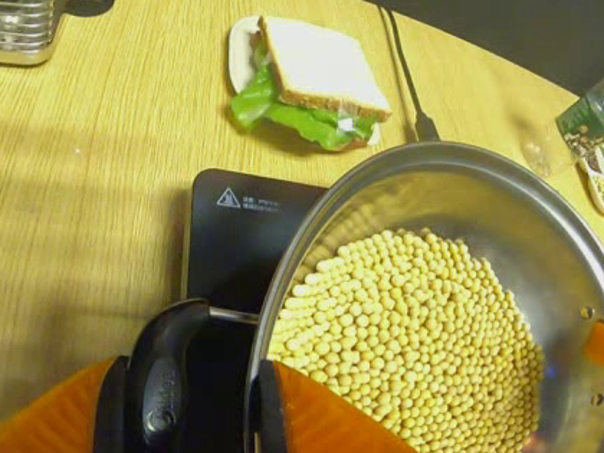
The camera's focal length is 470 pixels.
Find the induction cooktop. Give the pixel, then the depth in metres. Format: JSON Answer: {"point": [236, 225], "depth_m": 0.264}
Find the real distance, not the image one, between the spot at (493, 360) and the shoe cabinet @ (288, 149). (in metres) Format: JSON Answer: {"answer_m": null}
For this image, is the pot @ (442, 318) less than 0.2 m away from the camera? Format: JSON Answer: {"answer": false}
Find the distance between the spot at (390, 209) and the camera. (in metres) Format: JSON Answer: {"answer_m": 0.250}
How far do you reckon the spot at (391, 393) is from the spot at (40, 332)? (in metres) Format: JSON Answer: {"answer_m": 0.192}
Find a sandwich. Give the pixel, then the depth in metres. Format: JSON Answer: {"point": [317, 81], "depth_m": 0.350}
